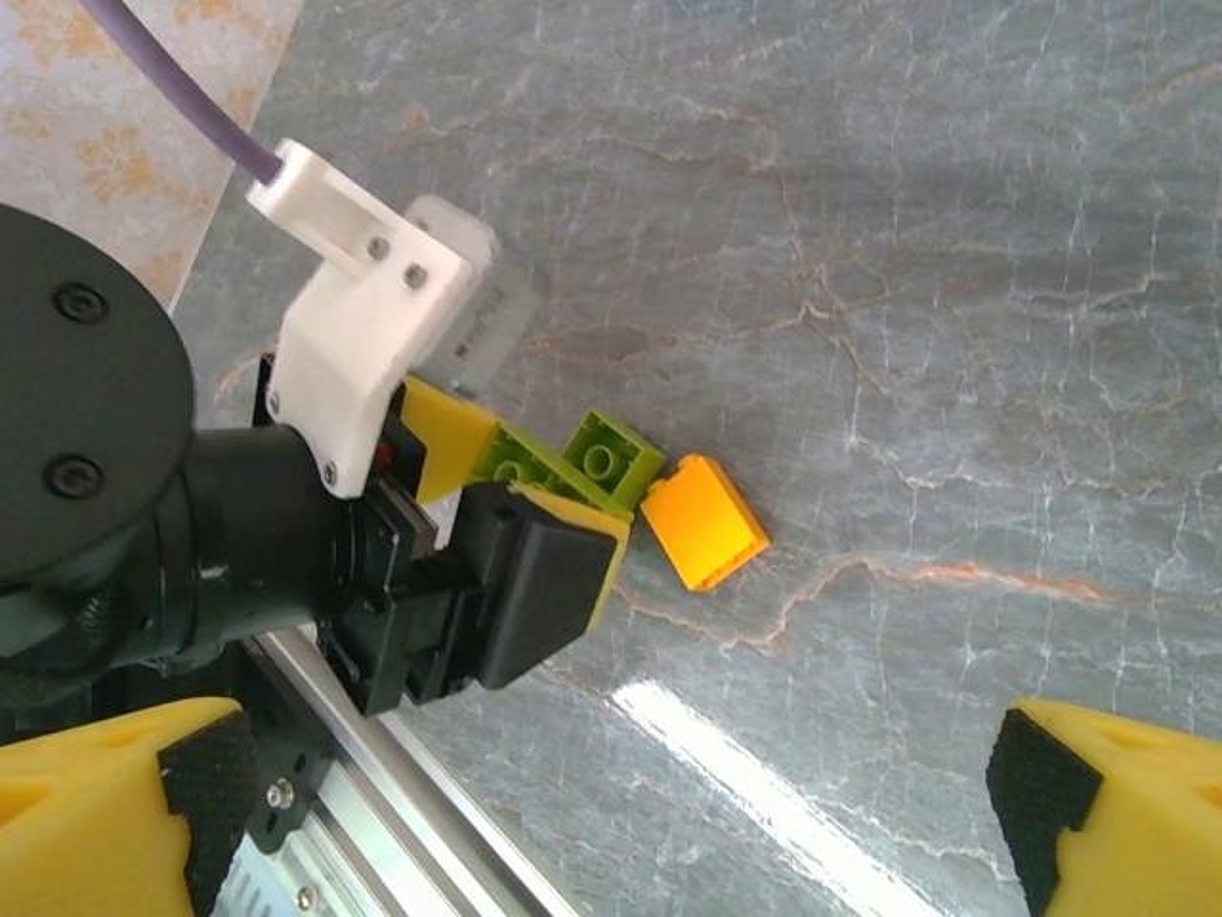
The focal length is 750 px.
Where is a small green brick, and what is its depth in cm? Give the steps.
Location: (604, 449)
Edge pixels: (594, 483), (633, 431)
Size in pixels = √((633 − 594)² + (483 − 431)²) = 65 px
Actual size ≈ 2.5 cm
Distance from the camera = focal length × actual size ÷ size in pixels = 750 × 2.5 ÷ 65 = 28.8 cm
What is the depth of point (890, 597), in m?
0.25
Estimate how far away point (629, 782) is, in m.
0.28
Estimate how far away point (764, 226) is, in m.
0.29
